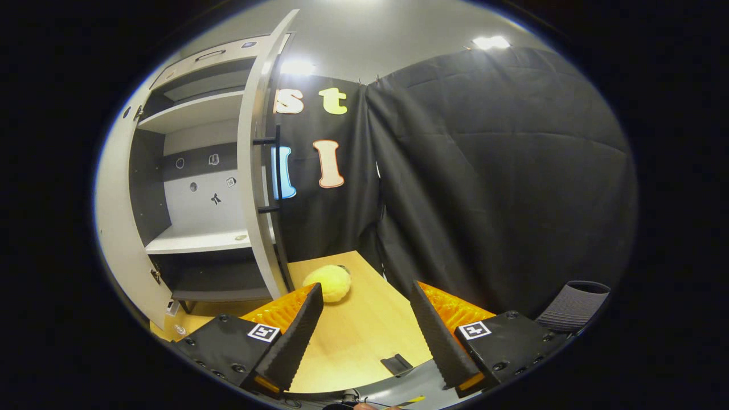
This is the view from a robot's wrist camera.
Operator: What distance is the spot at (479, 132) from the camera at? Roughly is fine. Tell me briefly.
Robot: Estimated at 57cm.
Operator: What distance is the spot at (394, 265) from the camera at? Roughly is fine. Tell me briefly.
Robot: Estimated at 103cm.
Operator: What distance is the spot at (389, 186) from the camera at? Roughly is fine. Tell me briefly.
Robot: Estimated at 104cm.
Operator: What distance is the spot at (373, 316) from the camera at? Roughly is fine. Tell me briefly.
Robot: Estimated at 51cm.
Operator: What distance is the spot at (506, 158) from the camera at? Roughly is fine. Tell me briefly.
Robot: Estimated at 51cm.
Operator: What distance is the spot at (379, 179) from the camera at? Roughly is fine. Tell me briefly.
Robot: Estimated at 114cm.
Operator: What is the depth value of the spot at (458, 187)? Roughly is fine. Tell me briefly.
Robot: Approximately 71cm.
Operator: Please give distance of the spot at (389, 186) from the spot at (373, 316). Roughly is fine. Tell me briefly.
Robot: Approximately 77cm.
